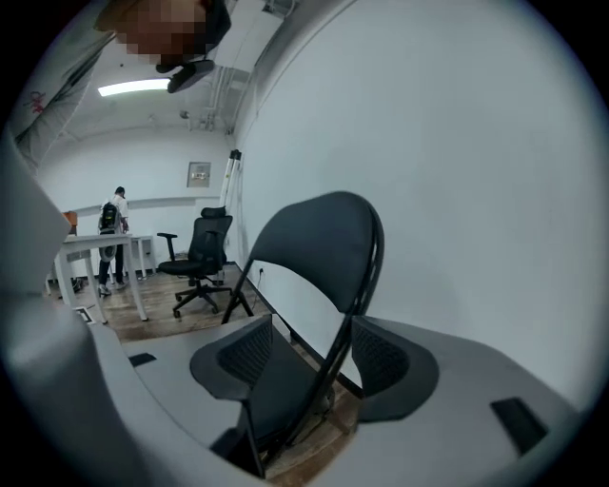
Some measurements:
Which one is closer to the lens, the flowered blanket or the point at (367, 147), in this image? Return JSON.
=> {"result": null}
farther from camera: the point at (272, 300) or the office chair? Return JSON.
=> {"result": "office chair"}
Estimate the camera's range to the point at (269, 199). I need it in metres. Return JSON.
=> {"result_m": 1.03}
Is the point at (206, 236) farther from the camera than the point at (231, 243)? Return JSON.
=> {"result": false}
